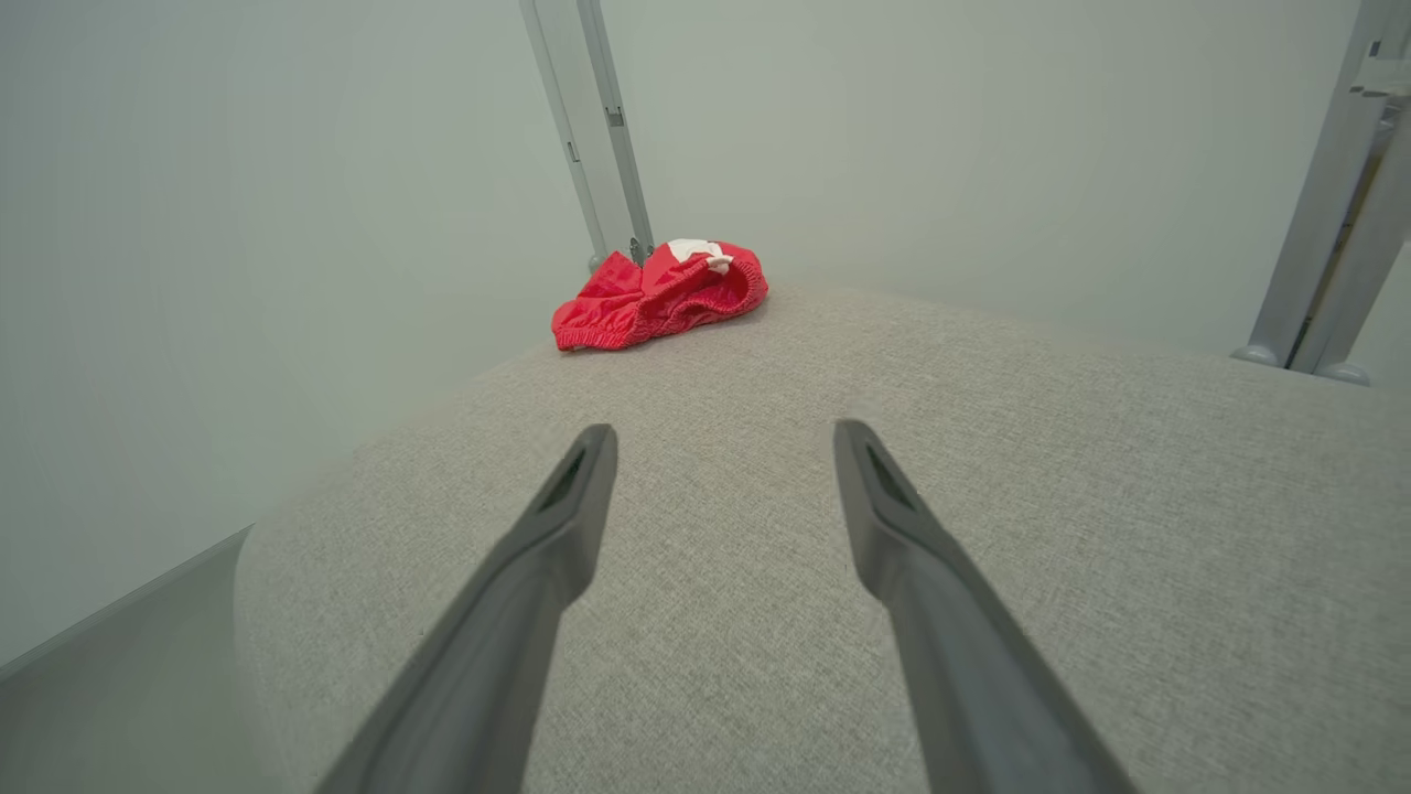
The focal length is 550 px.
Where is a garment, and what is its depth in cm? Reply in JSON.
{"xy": [688, 290], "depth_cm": 44.7}
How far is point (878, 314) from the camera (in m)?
0.428
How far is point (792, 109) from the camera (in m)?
0.771
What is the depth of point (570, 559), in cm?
8.1
